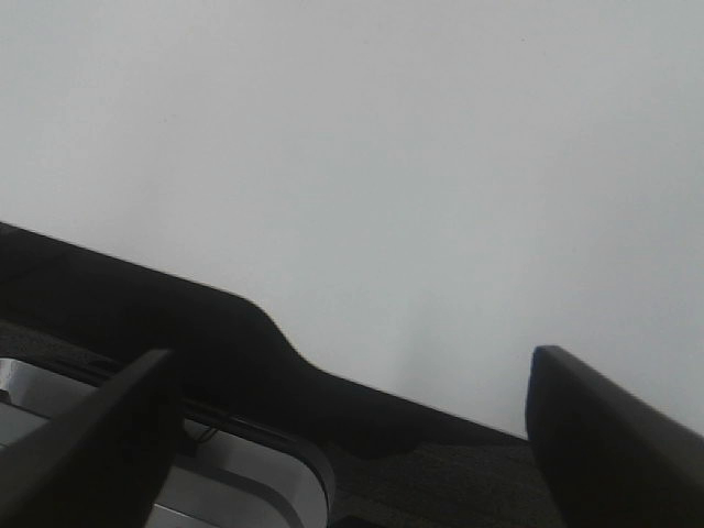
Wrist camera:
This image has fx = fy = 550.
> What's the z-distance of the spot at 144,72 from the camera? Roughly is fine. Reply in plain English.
About 331 mm from the camera.
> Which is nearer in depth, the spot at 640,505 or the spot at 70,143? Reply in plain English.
The spot at 640,505.
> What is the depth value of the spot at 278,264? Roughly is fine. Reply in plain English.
Estimated at 308 mm.
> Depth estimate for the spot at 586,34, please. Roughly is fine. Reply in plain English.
Roughly 320 mm from the viewpoint.
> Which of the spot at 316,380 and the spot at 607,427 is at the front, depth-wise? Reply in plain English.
That's the spot at 607,427.
